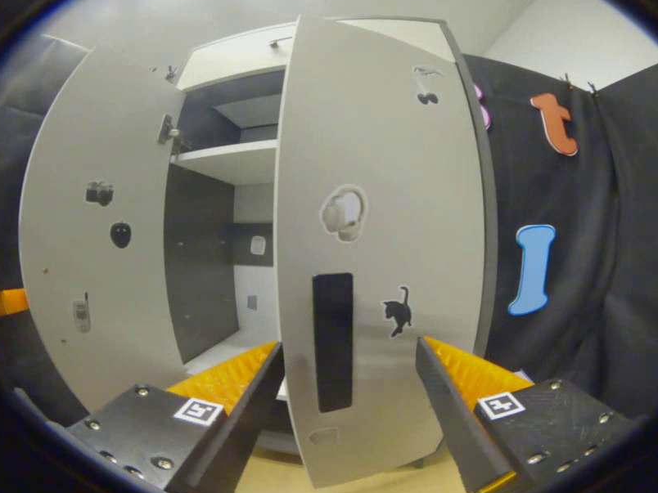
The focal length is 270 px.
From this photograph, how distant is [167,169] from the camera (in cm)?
35.3

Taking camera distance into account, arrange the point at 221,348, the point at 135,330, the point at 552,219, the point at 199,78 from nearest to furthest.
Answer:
the point at 135,330 < the point at 199,78 < the point at 221,348 < the point at 552,219

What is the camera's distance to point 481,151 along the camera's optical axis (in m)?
0.281

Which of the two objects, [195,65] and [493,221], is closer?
[493,221]

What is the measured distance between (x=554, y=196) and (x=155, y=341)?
1070mm

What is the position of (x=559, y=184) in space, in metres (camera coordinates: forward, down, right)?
(0.570, -0.217, 0.736)

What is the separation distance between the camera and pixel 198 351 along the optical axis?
0.445 meters

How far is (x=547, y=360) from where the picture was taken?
0.614 m

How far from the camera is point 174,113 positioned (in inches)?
13.29

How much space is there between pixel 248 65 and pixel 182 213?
1.057ft

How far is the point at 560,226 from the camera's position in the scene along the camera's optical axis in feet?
1.913

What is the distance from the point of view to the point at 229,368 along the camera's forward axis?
0.373ft

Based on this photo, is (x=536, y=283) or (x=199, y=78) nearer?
(x=199, y=78)

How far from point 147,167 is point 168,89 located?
0.538 feet

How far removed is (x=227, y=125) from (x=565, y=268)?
1085 mm

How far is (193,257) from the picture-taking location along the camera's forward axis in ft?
1.476

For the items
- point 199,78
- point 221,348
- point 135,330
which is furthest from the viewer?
point 221,348

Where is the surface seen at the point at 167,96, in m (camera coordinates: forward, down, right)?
(0.305, -0.277, -0.278)

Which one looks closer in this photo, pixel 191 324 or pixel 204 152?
pixel 204 152

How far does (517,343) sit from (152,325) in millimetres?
967

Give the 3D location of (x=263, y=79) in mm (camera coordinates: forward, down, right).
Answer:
(354, -324, -120)

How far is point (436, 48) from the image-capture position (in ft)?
0.937

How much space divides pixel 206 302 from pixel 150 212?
253 mm
